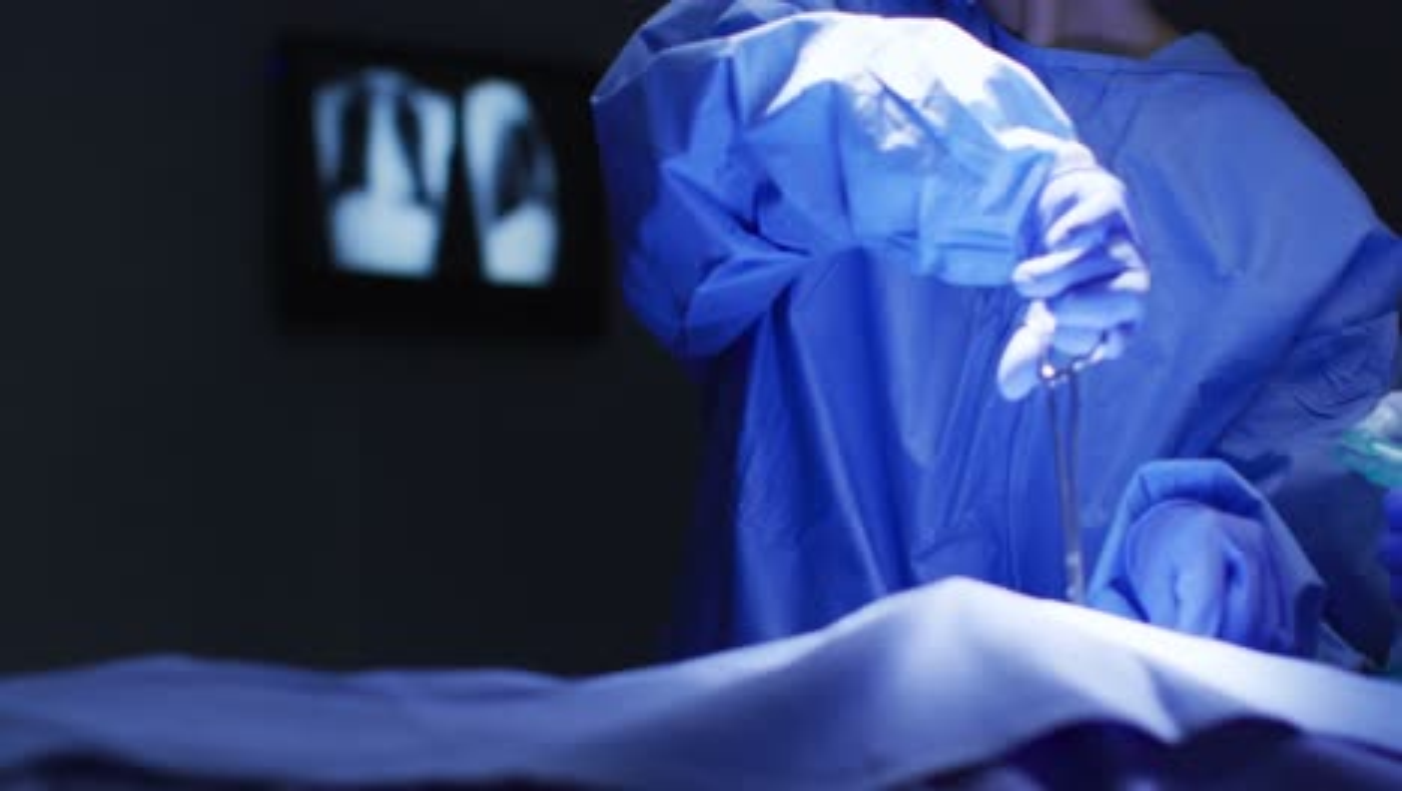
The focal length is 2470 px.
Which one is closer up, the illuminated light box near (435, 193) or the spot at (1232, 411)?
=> Should be the spot at (1232, 411).
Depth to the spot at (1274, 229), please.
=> Close to 249.3 cm.
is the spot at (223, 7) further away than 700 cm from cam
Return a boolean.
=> false
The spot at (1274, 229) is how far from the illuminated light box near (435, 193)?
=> About 181.4 cm apart.
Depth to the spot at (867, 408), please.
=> Roughly 243.3 cm from the viewpoint.
